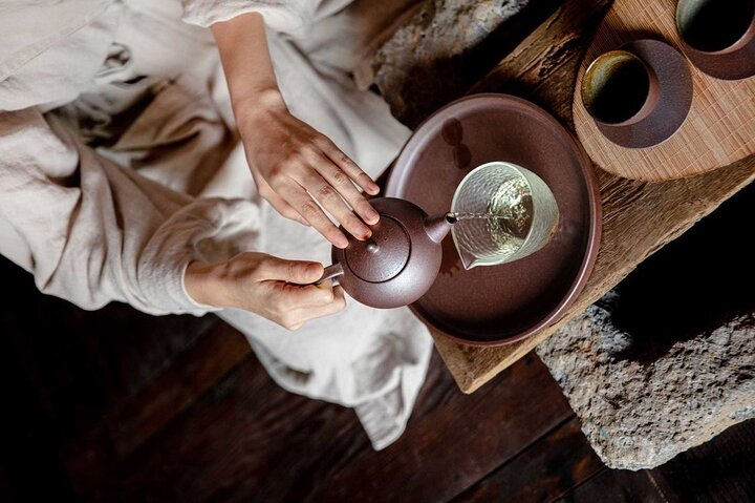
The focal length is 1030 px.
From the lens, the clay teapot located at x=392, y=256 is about 96.1 centimetres away.
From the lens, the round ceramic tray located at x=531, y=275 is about 107.3 centimetres away.
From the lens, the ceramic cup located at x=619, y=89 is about 99.4 centimetres away.
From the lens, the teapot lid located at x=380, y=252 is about 95.7 centimetres away.
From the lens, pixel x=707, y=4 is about 95.2 centimetres away.
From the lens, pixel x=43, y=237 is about 113.0 centimetres away.
